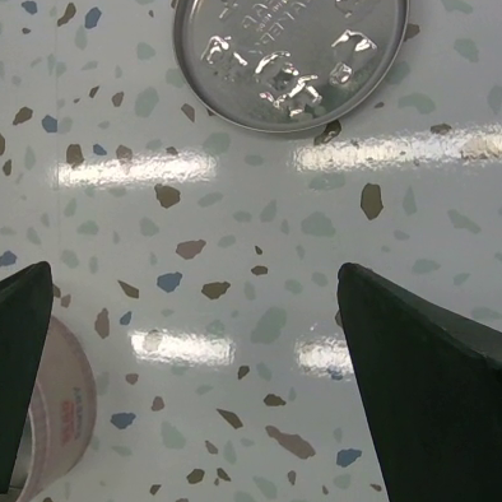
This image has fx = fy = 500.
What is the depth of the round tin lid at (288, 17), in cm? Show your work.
Physical size ≈ 13.9 cm
Opposite edges: (176, 17), (407, 17)
Apparent size = 407 − 176 = 231 px
Depth = focal length × physical size / apparent size = 500 × 13.9 / 231 = 30.1 cm
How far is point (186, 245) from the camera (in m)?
0.327
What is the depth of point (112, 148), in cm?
34.6
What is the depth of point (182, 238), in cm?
32.7
